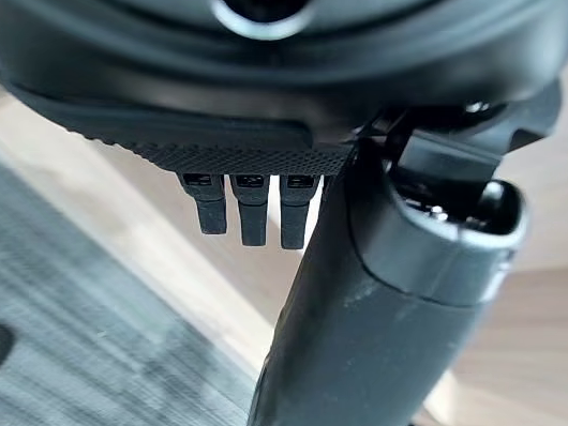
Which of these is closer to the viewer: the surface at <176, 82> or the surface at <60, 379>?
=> Going with the surface at <176, 82>.
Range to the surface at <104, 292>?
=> It's roughly 586 millimeters from the lens.
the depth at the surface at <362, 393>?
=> About 69 millimeters.
